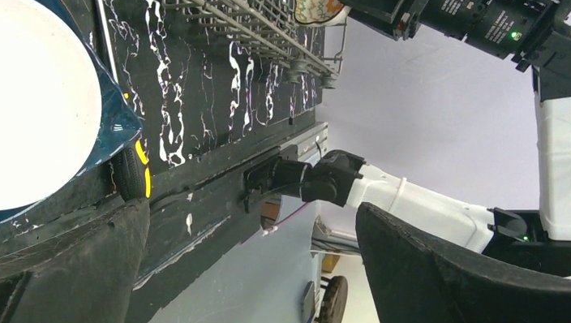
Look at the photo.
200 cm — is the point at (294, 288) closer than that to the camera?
Yes.
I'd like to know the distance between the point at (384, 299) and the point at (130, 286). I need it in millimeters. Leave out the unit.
90
